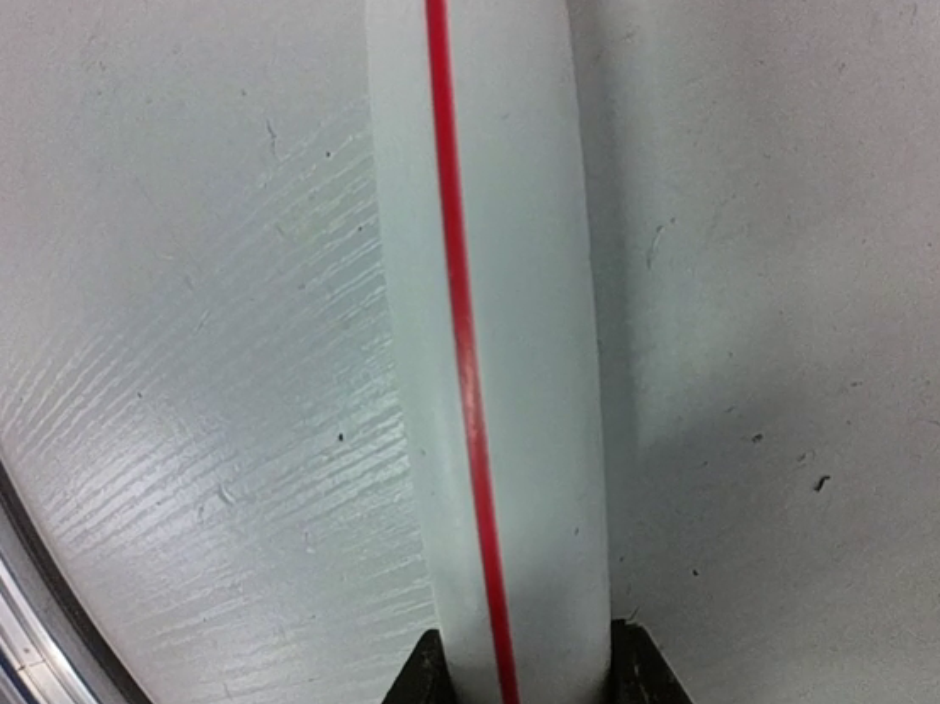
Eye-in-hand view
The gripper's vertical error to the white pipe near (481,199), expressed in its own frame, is 7.4 cm up.
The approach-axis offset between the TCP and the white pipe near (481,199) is 1.0 cm.
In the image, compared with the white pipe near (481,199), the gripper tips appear lower.
